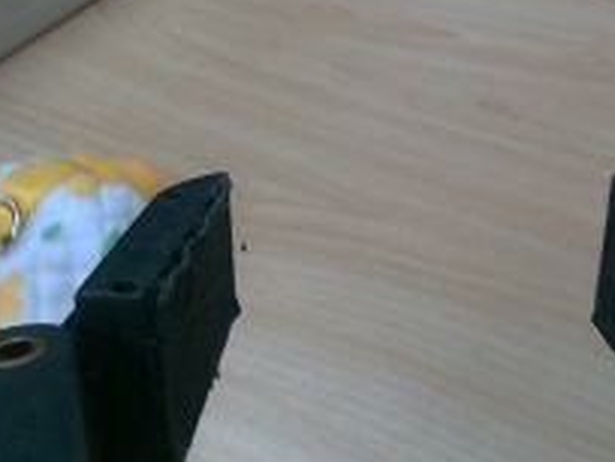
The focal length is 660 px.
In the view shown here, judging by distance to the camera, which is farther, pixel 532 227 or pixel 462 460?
pixel 532 227

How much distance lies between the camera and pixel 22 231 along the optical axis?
0.747ft

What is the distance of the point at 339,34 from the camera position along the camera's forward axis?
383mm

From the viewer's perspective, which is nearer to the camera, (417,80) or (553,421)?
(553,421)

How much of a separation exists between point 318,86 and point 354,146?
0.185ft

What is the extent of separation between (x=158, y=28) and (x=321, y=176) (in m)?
0.192

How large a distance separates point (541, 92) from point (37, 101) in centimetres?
28.4

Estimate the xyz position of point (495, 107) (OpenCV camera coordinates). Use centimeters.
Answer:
(9.3, -6.1, 31.3)

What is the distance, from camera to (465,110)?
0.315 meters

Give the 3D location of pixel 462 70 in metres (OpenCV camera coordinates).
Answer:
(0.083, -0.085, 0.337)

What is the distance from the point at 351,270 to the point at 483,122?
106 millimetres

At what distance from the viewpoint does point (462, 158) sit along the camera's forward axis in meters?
0.293

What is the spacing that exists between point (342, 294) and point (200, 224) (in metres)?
0.171

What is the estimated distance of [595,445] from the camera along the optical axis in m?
0.199

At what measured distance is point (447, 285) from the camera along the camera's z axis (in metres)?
0.248

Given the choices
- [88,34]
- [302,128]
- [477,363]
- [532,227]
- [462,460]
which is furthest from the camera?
[88,34]

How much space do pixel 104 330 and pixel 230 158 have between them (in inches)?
10.10

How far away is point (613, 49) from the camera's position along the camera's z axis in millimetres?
327

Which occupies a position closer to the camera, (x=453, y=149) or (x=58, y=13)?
(x=453, y=149)

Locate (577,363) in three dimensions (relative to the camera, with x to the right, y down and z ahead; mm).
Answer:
(91, 44, 217)

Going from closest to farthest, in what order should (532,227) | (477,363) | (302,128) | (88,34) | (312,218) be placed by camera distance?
(477,363), (532,227), (312,218), (302,128), (88,34)

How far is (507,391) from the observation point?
216mm

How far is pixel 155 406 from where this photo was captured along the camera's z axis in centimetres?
7.3
